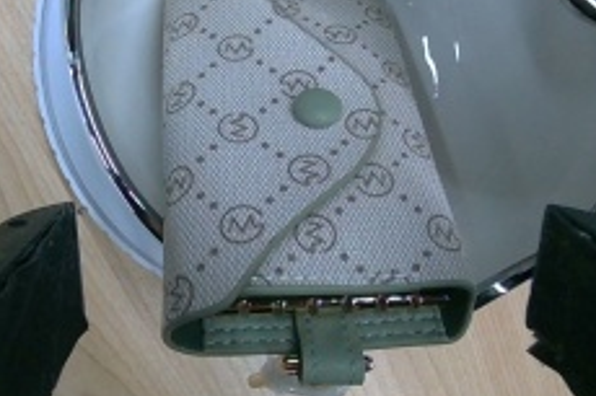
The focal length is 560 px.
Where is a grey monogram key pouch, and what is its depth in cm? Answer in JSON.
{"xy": [314, 273], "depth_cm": 10.7}
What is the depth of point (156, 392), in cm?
20.4
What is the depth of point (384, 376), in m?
0.228
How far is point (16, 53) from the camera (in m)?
0.179
